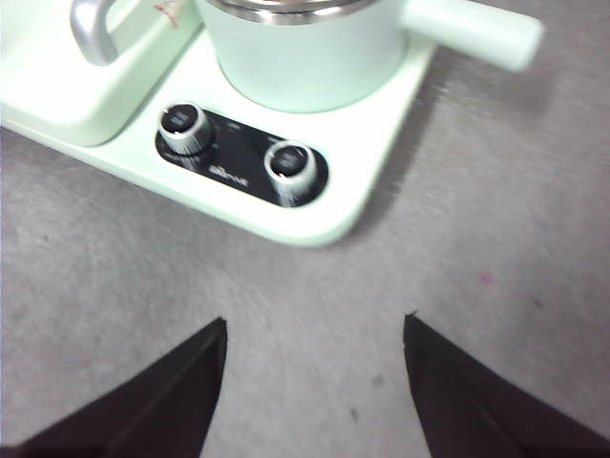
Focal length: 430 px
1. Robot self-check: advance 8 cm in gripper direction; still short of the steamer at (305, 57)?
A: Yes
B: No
A: Yes
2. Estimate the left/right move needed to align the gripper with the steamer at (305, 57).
Left: 0.5 cm
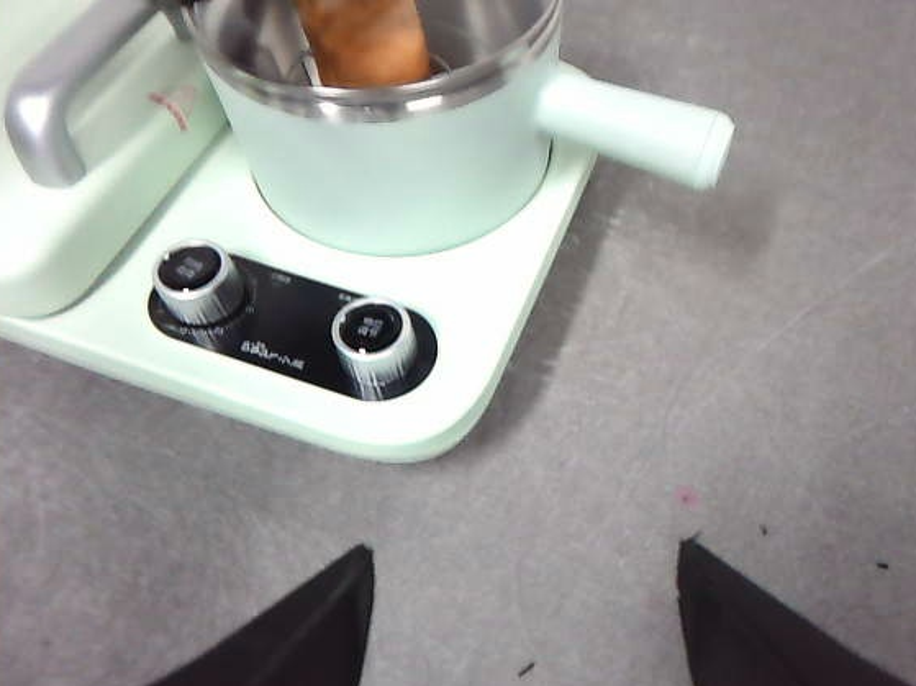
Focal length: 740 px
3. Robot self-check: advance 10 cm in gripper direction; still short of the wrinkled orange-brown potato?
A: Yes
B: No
A: Yes
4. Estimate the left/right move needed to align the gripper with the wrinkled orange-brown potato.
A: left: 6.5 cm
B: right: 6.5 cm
A: left: 6.5 cm
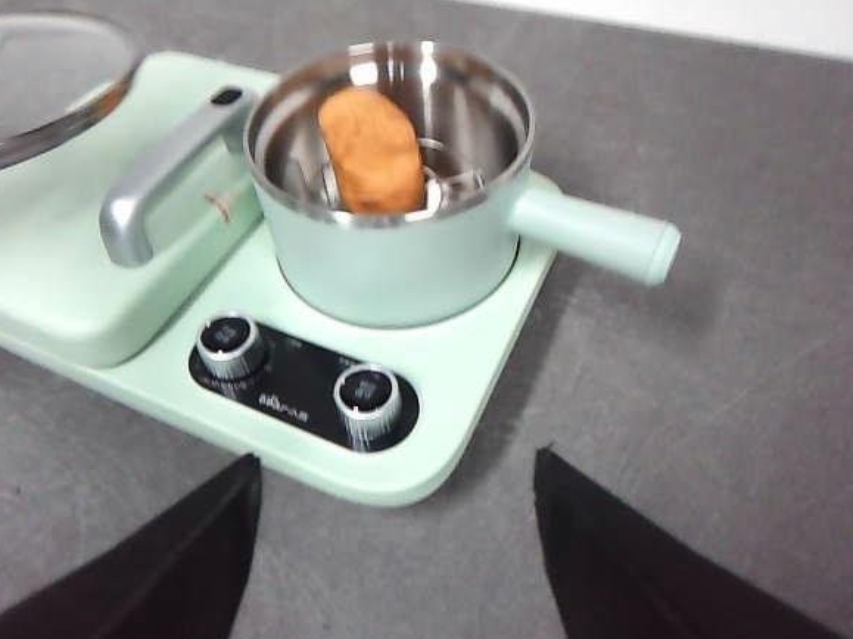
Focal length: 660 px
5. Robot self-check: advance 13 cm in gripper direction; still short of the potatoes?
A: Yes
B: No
A: Yes
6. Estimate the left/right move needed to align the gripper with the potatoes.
Left: 1.2 cm
